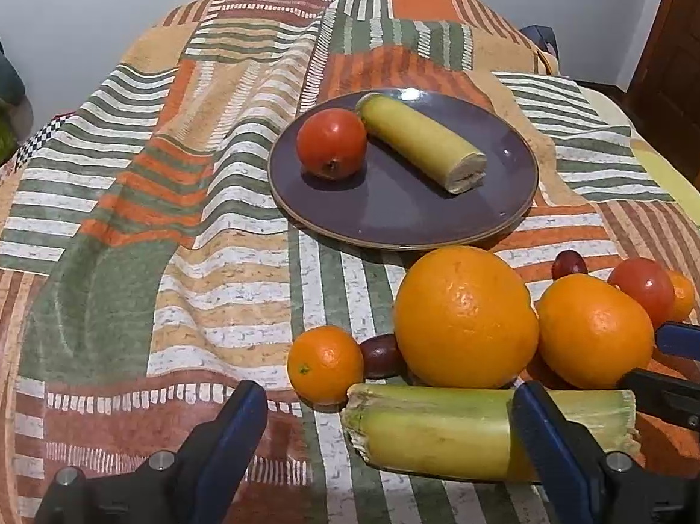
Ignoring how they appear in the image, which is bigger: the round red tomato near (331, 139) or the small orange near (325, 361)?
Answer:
the round red tomato
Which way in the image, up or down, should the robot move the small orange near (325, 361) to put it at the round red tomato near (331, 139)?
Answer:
up
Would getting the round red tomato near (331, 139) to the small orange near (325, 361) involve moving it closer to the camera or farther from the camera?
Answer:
closer
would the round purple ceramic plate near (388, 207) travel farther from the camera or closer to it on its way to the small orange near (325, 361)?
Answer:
closer
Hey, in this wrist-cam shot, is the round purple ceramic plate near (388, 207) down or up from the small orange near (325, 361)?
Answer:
up
